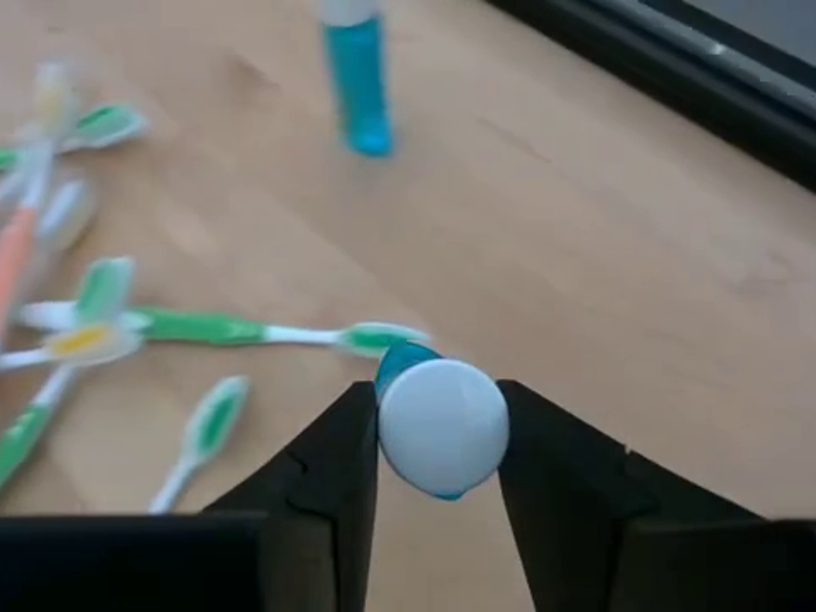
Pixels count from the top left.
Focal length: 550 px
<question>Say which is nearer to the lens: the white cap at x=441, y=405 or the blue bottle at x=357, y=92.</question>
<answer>The white cap.</answer>
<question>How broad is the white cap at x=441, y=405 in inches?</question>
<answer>0.9 in.</answer>
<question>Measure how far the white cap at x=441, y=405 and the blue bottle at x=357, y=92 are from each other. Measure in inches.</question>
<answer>6.8 in.</answer>
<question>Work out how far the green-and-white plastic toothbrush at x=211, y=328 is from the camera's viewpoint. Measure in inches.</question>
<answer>8.9 in.</answer>
